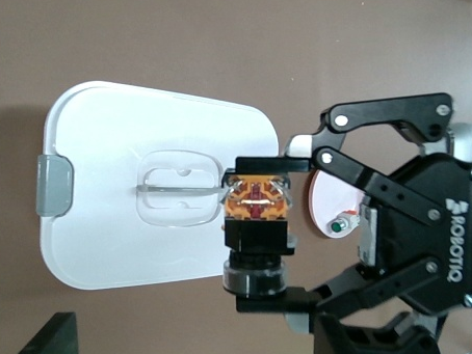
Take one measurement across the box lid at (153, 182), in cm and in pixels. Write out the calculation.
Actual size ~ 24.2 cm
Endpoints: (136, 286), (169, 91)
Apparent size = sqrt((169 - 136)**2 + (286 - 91)**2) = 198 px
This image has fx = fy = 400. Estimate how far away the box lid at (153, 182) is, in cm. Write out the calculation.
Distance = focal length * actual size / apparent size = 400 * 24.2 / 198 = 48.9 cm
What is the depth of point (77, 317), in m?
0.603
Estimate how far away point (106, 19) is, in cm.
59.7
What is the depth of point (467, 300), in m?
0.202
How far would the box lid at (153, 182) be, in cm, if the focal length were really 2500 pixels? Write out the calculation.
Distance = focal length * actual size / apparent size = 2500 * 24.2 / 198 = 305.6 cm
